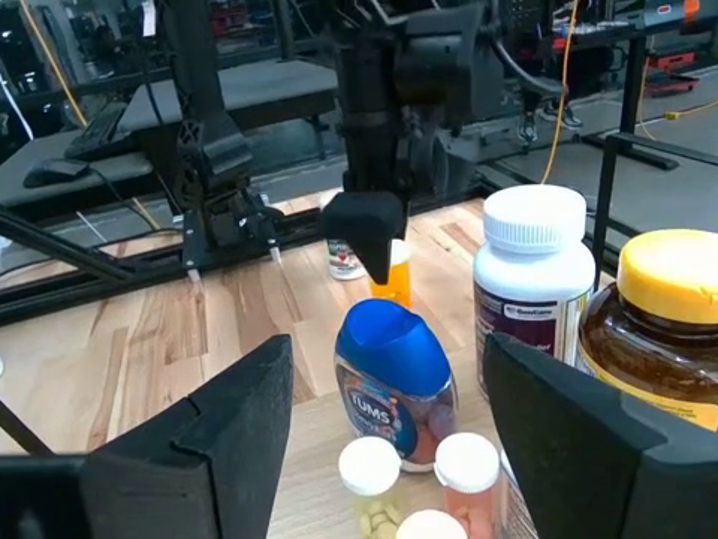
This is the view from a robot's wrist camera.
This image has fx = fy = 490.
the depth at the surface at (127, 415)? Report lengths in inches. ~15.8 in
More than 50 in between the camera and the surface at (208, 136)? no
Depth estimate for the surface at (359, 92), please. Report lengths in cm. ~35.9 cm
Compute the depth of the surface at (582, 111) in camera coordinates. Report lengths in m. ~3.581 m
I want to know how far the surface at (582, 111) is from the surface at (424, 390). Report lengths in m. ~3.916 m
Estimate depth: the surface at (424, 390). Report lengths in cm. ~23.1 cm
